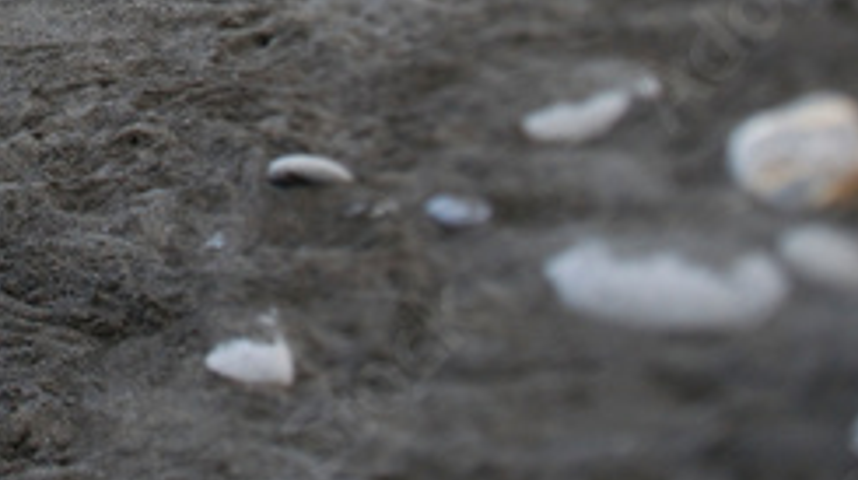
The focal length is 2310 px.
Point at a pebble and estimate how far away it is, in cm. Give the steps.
Position in the image: (667, 289)
Endpoints: (548, 278), (782, 299)
Size in the image = √((782 - 548)² + (299 - 278)²) = 235 px
True size ≈ 18.4 cm
Depth = focal length × true size / size in the image = 2310 × 18.4 / 235 = 180.9 cm
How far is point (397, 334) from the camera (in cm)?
199.6
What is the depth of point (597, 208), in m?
1.857
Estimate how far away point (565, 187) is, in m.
1.879
